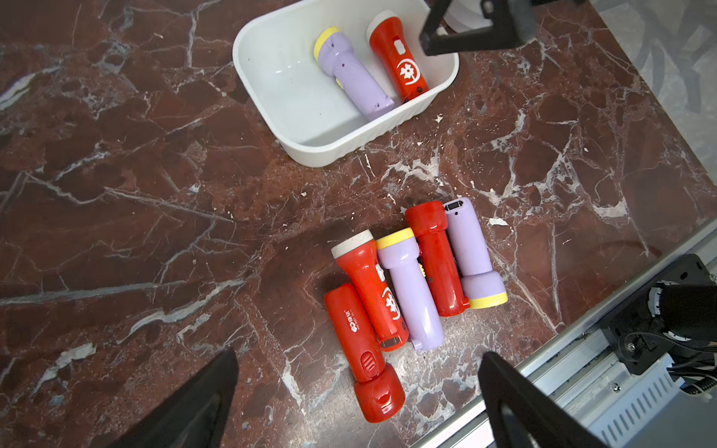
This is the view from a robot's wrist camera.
Question: Which way, up or down in the wrist camera picture, should the jaws move so they point straight at the shallow white plastic tub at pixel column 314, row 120? Answer in a sentence.
Answer: It has to go up to point at the shallow white plastic tub.

Question: distance left right from fingers to the red flashlight at pixel column 427, row 218? Tell me briefly.
Answer: That's 8.0 centimetres to the right.

Question: How far is the shallow white plastic tub beyond where the jaws currently end, along the gripper axis? Tell me briefly.
Answer: 28.7 centimetres from the fingertips.

Question: right shift needed to reach the shallow white plastic tub?
Answer: no

Question: How far forward of the tool tip is the red flashlight at pixel column 427, row 218, along the tool axis? Tell me briefly.
Answer: 19.2 centimetres more.

